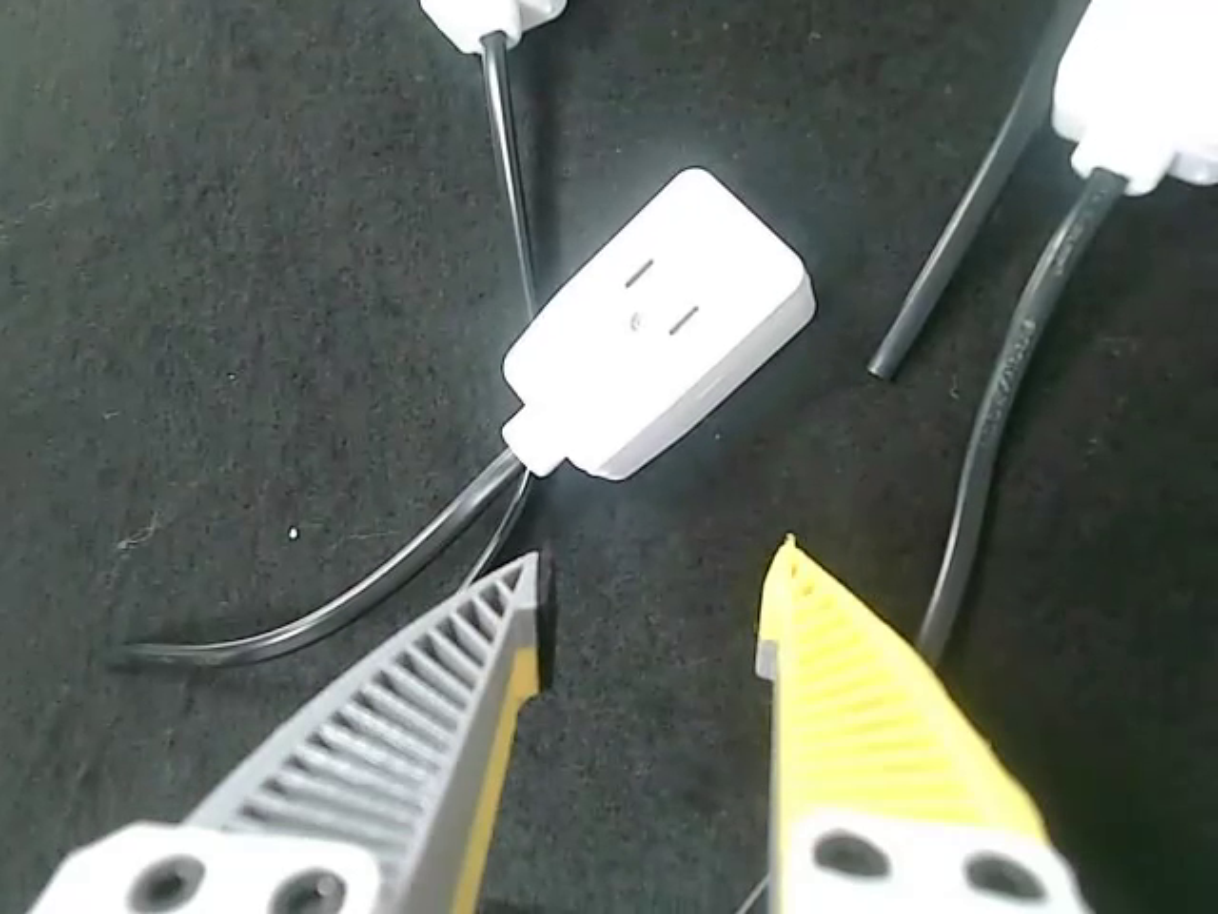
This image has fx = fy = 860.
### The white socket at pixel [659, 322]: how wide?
About 3.3 cm, judging by the image.

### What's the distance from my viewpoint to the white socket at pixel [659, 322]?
Maybe 14.2 cm.

